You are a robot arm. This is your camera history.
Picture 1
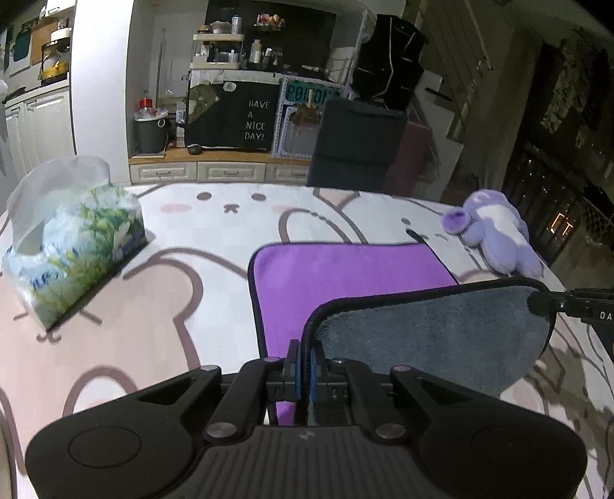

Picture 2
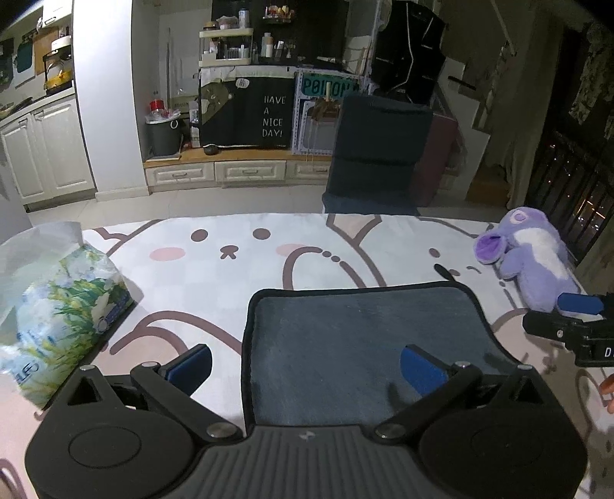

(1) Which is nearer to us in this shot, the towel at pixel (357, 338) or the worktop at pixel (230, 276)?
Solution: The towel is closer to the camera.
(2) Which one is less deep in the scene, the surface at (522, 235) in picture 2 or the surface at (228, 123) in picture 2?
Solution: The surface at (522, 235) in picture 2.
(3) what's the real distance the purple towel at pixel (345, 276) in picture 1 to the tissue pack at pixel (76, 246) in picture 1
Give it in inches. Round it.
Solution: That's roughly 12 inches.
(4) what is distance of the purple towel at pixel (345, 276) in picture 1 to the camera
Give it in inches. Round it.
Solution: Depth: 13 inches.
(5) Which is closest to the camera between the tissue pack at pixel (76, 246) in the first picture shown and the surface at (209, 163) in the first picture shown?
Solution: The tissue pack at pixel (76, 246) in the first picture shown, I think.
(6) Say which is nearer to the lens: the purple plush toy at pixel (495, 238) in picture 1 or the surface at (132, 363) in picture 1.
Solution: The surface at (132, 363) in picture 1 is nearer the lens.
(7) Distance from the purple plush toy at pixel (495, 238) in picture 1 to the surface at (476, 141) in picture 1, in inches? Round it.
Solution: About 109 inches apart.
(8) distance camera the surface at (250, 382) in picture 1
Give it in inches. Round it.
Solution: Roughly 3 inches.
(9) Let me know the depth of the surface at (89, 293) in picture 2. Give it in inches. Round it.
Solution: Somewhere near 8 inches.
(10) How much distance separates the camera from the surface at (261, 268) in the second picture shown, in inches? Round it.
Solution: Approximately 13 inches.
